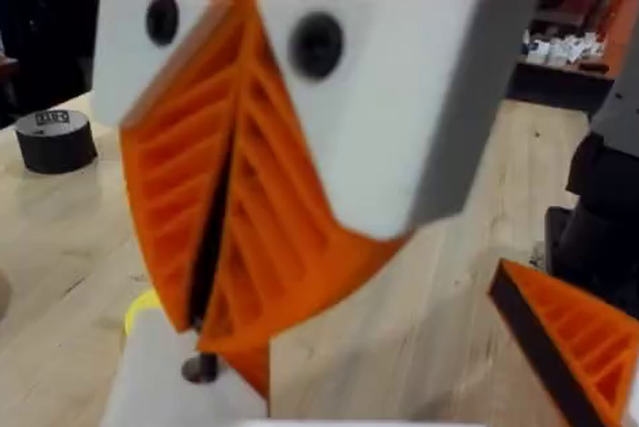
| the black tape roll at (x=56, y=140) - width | 83 mm |
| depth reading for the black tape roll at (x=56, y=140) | 571 mm |
